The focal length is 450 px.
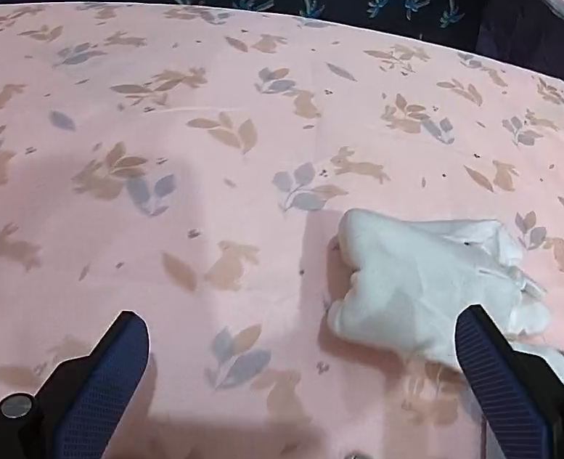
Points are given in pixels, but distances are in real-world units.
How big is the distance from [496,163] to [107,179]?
0.210m

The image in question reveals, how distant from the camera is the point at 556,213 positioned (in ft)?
0.735

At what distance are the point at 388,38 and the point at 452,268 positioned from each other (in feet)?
0.677

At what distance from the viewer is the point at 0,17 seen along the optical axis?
262 mm

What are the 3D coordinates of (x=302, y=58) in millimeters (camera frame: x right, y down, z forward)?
(12, -105, 261)

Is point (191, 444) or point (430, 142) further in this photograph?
point (430, 142)

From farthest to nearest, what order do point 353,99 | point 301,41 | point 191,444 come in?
point 301,41 → point 353,99 → point 191,444

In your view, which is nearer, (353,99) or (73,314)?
(73,314)

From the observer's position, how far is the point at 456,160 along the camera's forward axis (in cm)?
23.3

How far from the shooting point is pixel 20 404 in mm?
73

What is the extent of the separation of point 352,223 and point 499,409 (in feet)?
0.301

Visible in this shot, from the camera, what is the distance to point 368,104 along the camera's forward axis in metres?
0.246

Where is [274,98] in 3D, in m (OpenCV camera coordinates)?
(-0.004, -0.071, 0.235)

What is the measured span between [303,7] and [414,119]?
0.331 metres

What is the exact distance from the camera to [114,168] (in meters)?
0.191

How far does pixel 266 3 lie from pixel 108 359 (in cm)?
47.8

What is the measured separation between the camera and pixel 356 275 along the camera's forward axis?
0.147m

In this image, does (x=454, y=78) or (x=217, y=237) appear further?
(x=454, y=78)

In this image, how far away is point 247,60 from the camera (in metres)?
0.250

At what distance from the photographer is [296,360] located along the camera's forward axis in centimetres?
16.0

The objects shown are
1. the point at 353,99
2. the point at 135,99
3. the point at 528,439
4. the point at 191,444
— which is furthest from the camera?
the point at 353,99

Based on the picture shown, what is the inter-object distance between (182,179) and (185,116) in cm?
4.0

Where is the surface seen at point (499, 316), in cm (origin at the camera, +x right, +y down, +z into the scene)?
(8.6, 3.6, 16.0)
